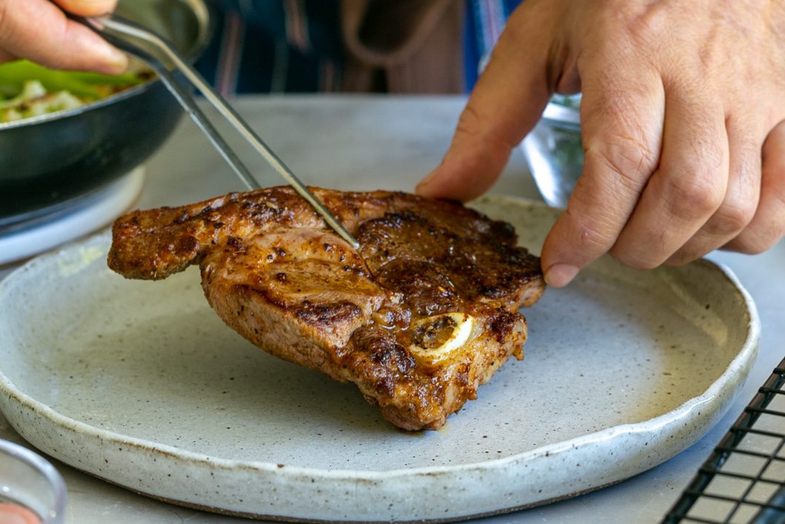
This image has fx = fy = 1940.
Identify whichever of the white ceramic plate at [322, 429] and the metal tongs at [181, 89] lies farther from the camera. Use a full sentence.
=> Between the metal tongs at [181, 89] and the white ceramic plate at [322, 429], the one that lies farther from the camera is the metal tongs.
